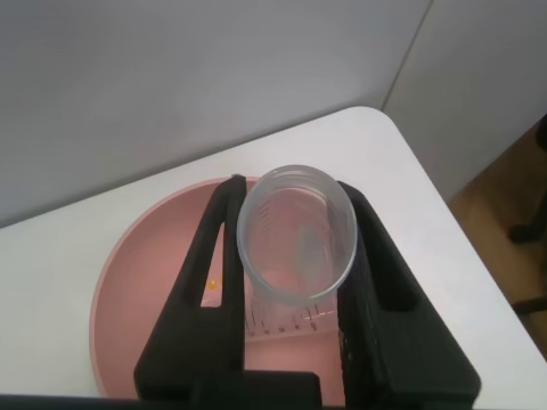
From the viewpoint of this photo, the bowl at <128, 285> is twenty centimetres away.
From the lens, the spot at <458, 103> is about forty-two centimetres away.
The picture puts the spot at <440, 255> at a depth of twenty-seven centimetres.
The picture puts the spot at <6, 331> at a depth of twenty-four centimetres.
The distance between the camera and the spot at <391, 73> comes out to thirty centimetres.
The spot at <67, 216> has a depth from the camera of twenty-eight centimetres.
